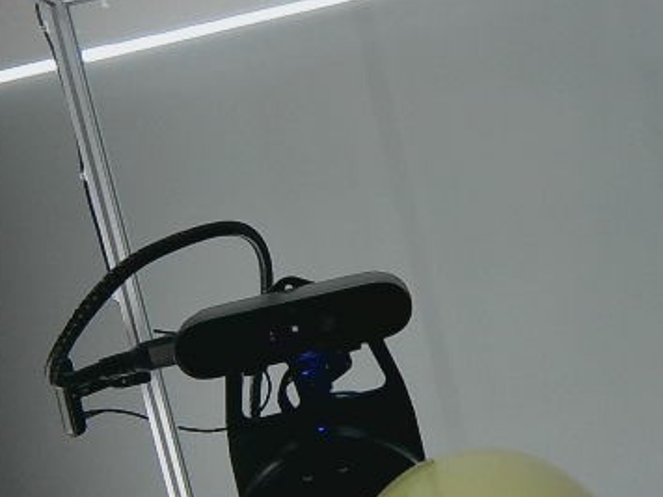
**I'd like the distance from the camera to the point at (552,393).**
8.2 feet

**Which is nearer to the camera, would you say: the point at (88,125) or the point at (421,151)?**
The point at (88,125)

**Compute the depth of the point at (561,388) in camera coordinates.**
8.2 feet

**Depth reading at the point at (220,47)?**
8.4 feet

